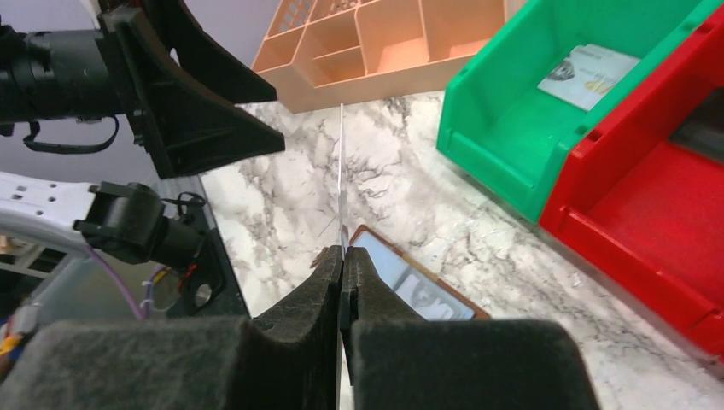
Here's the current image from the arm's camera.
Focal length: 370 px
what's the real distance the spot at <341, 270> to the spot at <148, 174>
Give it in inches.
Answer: roughly 29.2 inches
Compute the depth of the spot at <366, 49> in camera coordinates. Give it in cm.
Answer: roughly 43.5 centimetres
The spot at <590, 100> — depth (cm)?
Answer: roughly 31.8 centimetres
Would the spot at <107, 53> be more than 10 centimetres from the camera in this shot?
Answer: yes
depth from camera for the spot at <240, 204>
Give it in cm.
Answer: roughly 53.7 centimetres
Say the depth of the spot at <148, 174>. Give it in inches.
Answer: roughly 28.6 inches
